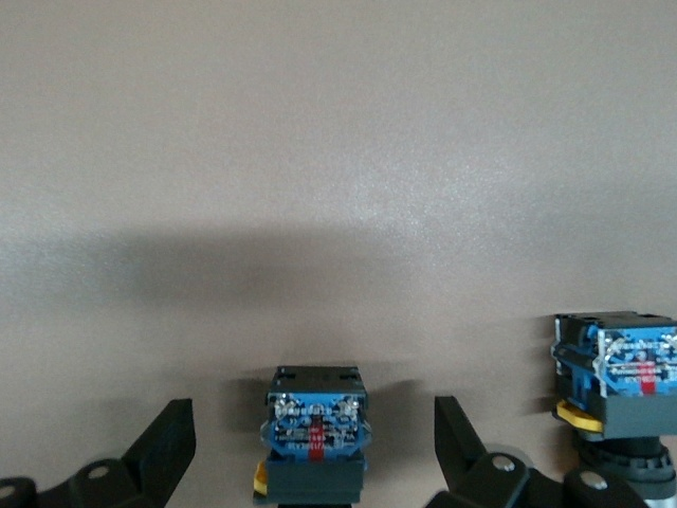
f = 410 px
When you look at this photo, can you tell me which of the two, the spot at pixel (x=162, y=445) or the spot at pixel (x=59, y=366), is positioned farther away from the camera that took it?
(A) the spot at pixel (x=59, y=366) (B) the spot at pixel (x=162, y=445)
(A) the spot at pixel (x=59, y=366)

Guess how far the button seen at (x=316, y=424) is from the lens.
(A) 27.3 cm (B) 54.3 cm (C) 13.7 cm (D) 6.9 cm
(C) 13.7 cm

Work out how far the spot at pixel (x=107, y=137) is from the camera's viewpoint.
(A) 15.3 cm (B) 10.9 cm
(A) 15.3 cm

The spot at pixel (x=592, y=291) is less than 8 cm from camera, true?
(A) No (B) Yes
(A) No

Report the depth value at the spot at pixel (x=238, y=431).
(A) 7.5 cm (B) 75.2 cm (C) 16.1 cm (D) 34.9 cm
(C) 16.1 cm

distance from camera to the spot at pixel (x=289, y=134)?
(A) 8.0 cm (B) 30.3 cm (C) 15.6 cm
(C) 15.6 cm

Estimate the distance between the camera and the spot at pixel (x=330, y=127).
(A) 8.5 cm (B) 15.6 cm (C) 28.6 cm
(B) 15.6 cm

